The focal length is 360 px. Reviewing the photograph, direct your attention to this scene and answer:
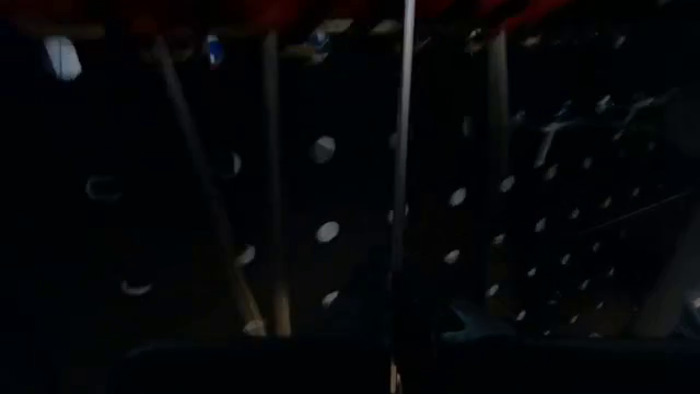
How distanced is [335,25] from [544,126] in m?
0.116

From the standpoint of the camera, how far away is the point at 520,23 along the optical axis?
134 millimetres

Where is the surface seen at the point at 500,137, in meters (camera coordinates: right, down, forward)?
(0.066, -0.028, 0.157)

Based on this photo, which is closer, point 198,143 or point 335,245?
point 198,143

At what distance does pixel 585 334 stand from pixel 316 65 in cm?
30.0

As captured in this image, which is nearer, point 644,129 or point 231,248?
point 231,248

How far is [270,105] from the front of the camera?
4.22 inches

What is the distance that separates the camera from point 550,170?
18.3cm

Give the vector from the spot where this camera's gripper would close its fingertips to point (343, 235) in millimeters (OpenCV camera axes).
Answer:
(-13, -5, 29)

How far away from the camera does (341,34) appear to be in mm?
109

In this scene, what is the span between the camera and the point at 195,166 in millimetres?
104

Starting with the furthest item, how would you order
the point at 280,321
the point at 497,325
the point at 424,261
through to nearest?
the point at 424,261
the point at 280,321
the point at 497,325

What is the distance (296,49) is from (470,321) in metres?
0.087

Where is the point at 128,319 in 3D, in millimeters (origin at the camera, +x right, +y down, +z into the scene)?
(-71, 38, 111)

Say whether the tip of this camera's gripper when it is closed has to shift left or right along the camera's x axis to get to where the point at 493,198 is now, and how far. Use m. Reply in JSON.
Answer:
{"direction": "right", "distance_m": 0.058}

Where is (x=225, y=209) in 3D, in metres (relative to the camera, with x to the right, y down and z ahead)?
(-0.041, 0.003, 0.113)

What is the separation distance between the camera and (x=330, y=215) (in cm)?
13.3

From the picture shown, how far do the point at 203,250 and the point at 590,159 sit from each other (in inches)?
7.94

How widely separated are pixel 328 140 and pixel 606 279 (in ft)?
0.843

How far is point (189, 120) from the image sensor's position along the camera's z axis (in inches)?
3.87

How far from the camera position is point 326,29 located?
0.106m

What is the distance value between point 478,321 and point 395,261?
0.033 m

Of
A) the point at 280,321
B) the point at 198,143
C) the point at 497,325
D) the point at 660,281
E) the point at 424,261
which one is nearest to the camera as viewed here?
the point at 497,325

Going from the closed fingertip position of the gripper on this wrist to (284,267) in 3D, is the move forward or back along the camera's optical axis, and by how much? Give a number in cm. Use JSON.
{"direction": "forward", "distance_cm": 2.1}

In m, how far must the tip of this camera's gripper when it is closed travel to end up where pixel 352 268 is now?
0.039

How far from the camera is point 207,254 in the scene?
0.379 feet

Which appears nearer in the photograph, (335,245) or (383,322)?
(383,322)
